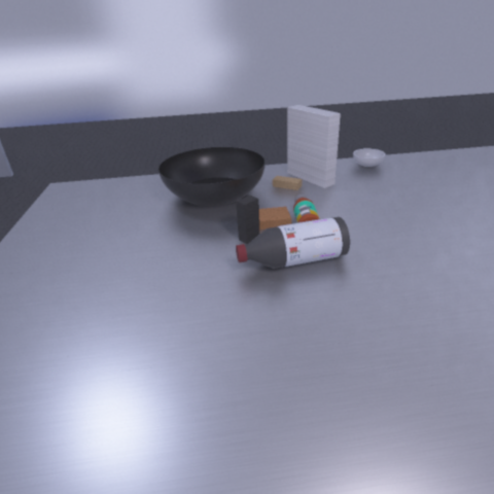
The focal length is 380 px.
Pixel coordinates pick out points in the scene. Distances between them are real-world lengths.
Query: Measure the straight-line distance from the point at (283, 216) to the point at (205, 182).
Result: ~29.0 cm
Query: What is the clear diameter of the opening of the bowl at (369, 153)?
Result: ~7.7 cm
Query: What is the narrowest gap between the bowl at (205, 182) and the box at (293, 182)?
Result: ~3.6 cm
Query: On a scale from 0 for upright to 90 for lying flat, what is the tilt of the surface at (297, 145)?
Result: ~0 deg
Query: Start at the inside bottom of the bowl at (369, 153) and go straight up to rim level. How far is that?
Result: ~2.9 cm
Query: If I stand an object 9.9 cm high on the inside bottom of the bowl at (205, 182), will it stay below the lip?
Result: No
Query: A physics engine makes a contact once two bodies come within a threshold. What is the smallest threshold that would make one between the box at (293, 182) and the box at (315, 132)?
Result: ~3.2 cm
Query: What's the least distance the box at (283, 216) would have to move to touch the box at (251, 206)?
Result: ~1.4 cm
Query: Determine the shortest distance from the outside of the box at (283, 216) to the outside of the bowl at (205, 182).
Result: ~5.4 cm
